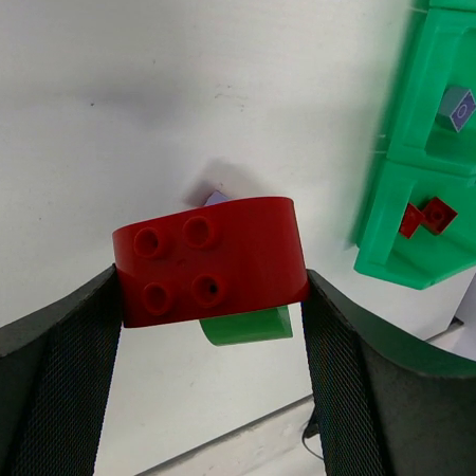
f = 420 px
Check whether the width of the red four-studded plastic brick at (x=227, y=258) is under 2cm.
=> no
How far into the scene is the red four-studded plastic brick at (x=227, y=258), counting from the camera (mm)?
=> about 115mm
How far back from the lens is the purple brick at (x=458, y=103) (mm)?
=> about 387mm
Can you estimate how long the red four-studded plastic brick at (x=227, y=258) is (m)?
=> about 0.056m
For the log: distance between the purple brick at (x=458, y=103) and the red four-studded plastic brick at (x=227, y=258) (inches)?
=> about 14.5in
